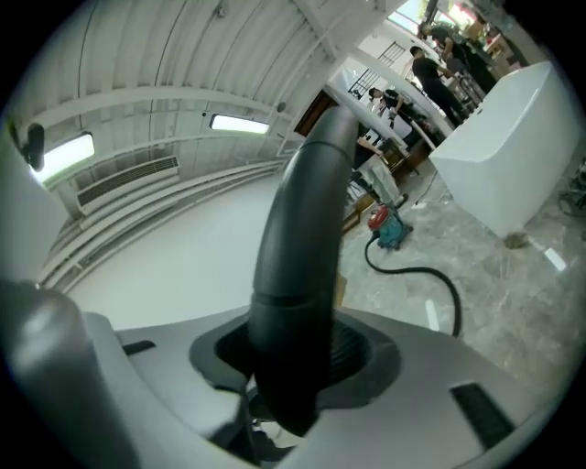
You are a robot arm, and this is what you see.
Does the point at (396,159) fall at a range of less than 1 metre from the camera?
no
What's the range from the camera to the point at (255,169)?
2.93 metres
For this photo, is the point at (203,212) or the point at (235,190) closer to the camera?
the point at (203,212)
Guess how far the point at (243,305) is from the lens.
1.66 metres
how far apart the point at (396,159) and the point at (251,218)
3.22 metres
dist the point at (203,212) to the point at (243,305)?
1.64 metres
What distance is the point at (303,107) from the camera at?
2.40 metres
